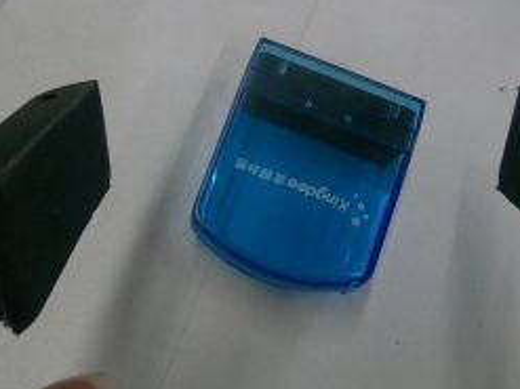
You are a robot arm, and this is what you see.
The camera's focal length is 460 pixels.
What's the actual width across the blue translucent case seen at [308, 175] (centimetres)? Just the number.
4.9
